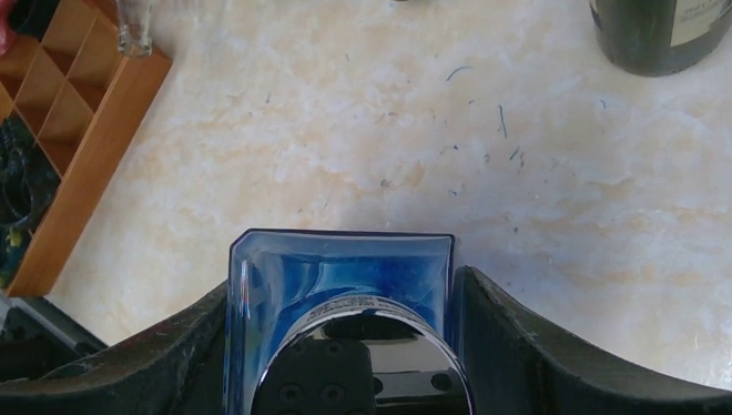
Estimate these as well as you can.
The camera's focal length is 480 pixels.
Between the surface at (593, 160) and the surface at (73, 19), the more distant from the lens is the surface at (73, 19).
The surface at (79, 331) sits 578 mm from the camera.
Of the surface at (551, 312) and the surface at (131, 289), the one with the larger depth is the surface at (131, 289).
Of the surface at (230, 327) and the surface at (535, 163), the lower depth value goes to the surface at (230, 327).
